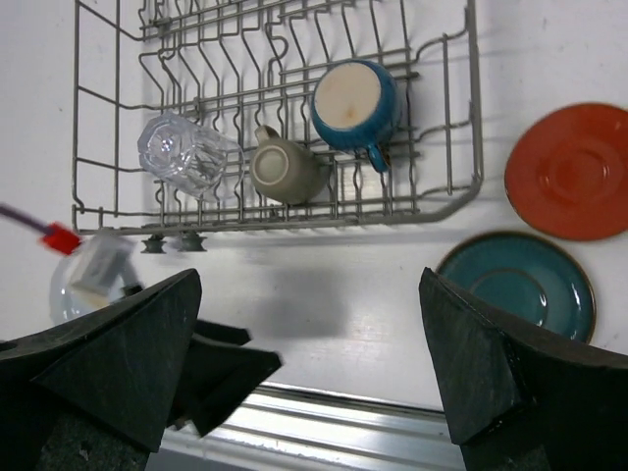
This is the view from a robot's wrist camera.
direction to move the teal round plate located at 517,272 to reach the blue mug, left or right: left
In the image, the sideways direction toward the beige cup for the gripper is left.
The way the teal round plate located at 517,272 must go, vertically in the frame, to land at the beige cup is up.
